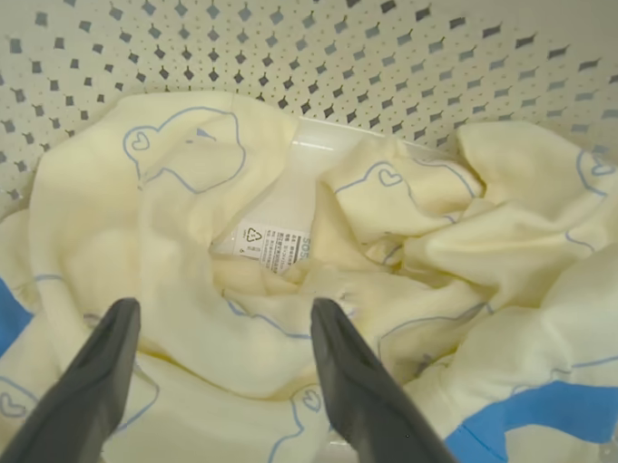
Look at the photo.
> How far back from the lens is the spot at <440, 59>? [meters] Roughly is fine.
roughly 0.21 m
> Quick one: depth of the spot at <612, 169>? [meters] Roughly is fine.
roughly 0.20 m
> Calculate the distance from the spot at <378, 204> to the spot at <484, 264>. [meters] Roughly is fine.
roughly 0.05 m
